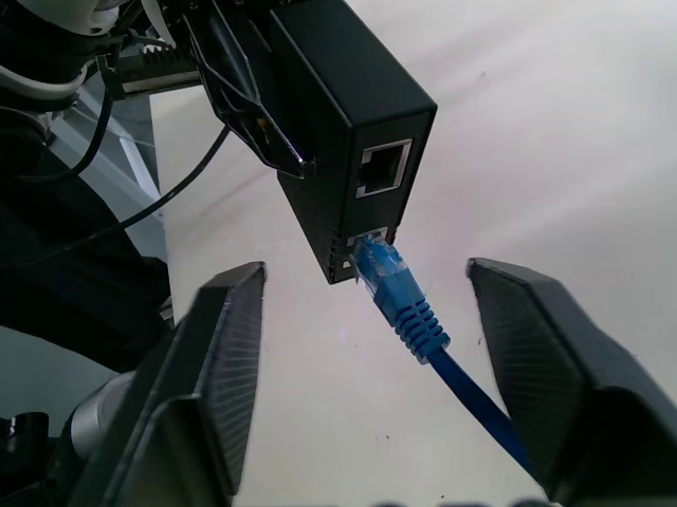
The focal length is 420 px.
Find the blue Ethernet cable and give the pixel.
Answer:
(406, 307)

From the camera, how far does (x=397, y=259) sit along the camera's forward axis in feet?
0.330

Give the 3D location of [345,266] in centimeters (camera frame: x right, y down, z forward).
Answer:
(0.3, 0.4, 11.6)

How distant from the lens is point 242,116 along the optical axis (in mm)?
99

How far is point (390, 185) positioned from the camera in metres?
0.096

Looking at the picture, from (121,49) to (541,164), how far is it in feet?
0.746

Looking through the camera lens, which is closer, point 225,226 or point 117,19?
point 117,19

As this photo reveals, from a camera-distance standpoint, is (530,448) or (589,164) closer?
(530,448)

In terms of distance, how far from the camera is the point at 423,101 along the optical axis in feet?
0.271

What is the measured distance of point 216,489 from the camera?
67 millimetres

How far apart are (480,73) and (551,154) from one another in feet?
0.294

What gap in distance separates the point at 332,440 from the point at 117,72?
0.185 meters

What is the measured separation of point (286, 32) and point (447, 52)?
255mm

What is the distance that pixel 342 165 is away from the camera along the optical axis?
87 mm

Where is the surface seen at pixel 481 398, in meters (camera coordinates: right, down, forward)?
(0.030, 0.029, 0.084)

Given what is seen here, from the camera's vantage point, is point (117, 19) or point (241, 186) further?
point (241, 186)

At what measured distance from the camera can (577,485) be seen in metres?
0.066

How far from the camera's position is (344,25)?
0.305 ft
